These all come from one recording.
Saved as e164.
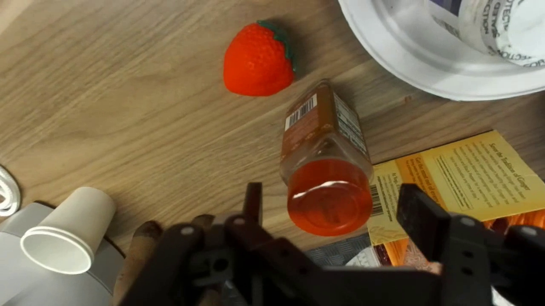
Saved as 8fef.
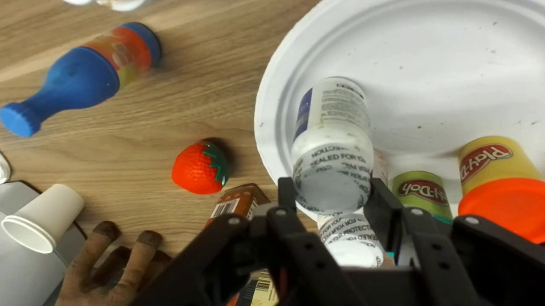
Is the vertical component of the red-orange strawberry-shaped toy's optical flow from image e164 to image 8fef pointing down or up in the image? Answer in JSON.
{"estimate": "down"}
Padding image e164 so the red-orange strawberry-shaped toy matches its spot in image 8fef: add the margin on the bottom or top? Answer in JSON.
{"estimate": "top"}
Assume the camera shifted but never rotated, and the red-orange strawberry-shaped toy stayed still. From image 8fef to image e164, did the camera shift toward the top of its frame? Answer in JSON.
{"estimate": "no"}
